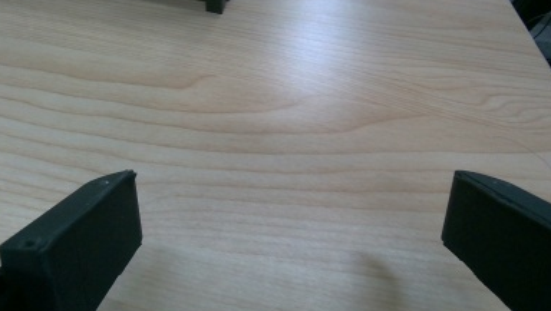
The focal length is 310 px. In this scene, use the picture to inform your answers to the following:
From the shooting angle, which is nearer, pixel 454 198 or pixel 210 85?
pixel 454 198

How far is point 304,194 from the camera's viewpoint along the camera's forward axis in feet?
0.403

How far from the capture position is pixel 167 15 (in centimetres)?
17.9

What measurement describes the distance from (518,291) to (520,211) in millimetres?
18

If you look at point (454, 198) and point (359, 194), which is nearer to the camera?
point (454, 198)

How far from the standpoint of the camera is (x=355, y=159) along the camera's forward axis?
0.136m

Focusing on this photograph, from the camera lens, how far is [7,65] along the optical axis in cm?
14.1

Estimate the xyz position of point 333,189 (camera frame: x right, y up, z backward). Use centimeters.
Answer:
(2.3, -1.4, -12.6)

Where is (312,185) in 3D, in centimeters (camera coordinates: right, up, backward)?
(1.5, -1.2, -12.6)

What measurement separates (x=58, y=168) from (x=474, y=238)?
13.8cm

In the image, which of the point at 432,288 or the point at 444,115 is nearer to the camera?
the point at 432,288

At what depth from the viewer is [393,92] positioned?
165 mm

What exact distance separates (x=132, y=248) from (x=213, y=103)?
0.269ft

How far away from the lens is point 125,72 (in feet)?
0.486

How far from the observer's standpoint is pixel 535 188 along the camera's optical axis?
14.0 centimetres

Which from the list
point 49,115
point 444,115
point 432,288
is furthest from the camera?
point 444,115

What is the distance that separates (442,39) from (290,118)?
12.7 cm

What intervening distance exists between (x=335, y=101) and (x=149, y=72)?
0.301 ft

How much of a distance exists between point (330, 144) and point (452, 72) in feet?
0.322

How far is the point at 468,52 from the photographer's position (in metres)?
0.196

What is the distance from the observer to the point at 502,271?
0.073 metres

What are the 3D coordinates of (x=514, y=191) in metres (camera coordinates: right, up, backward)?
(0.057, -0.009, -0.075)

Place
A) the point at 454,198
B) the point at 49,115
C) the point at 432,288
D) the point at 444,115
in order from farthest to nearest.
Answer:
the point at 444,115 → the point at 49,115 → the point at 432,288 → the point at 454,198
